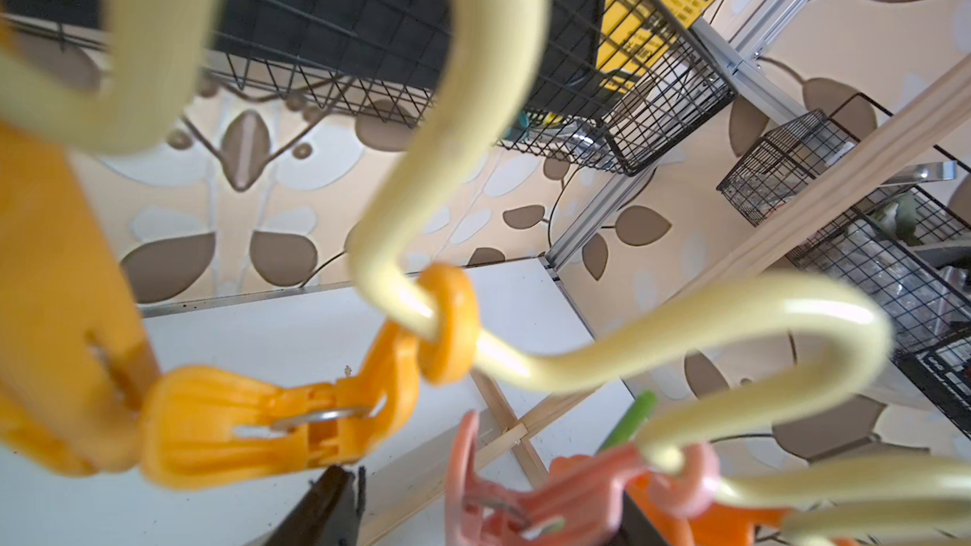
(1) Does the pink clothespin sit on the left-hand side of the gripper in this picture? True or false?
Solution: false
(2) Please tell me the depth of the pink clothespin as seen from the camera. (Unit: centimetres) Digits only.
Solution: 7.4
